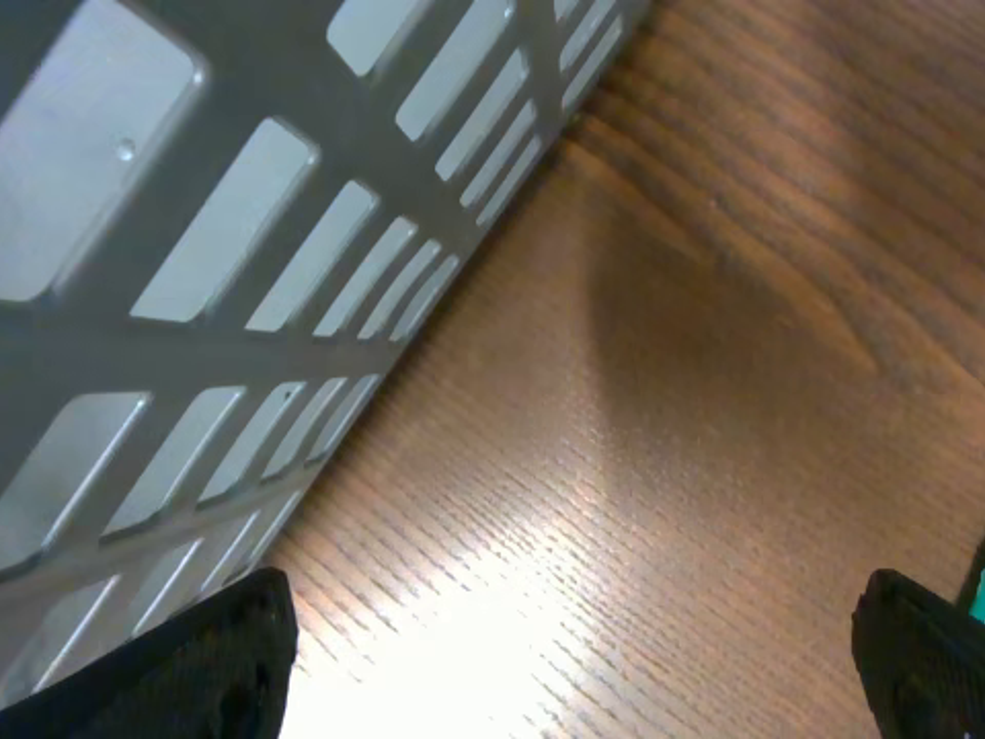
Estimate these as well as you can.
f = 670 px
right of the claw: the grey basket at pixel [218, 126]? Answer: no
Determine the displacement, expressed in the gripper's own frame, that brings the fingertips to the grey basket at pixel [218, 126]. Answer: left by 4.3 cm; up by 6.3 cm; forward by 1.7 cm
